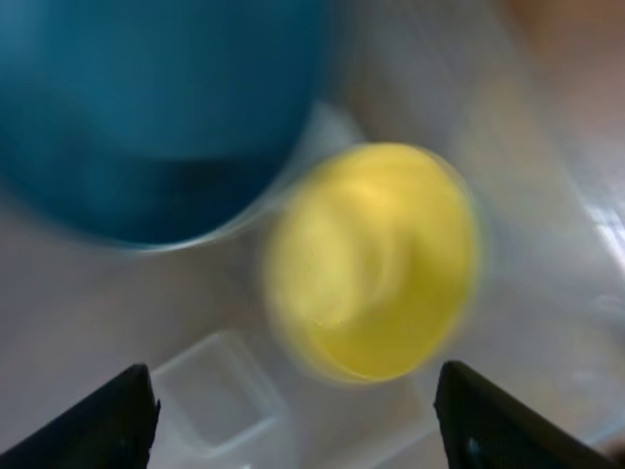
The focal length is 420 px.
At what distance from the camera does the spot at pixel [147, 300] appear?

Maybe 283 millimeters.

Let me know the depth of the spot at pixel [343, 43].

268 millimeters.

Please give distance of the spot at pixel [223, 90] from the spot at pixel [547, 334].

About 269 millimeters, straight-line.

Is the spot at pixel [547, 334] set back farther from the camera than the spot at pixel [39, 86]? (yes/no)

yes

